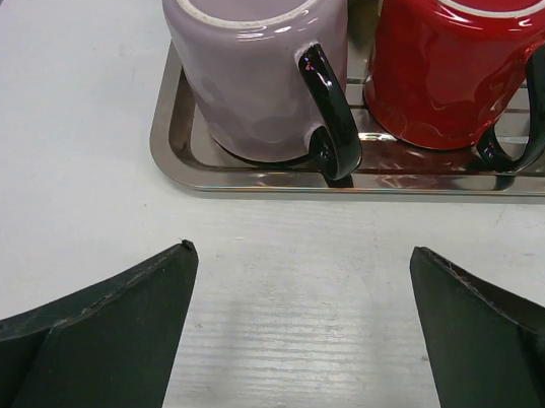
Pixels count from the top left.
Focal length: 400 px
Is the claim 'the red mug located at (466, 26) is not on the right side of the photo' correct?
no
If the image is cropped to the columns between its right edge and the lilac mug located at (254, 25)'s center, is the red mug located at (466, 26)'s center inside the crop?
yes
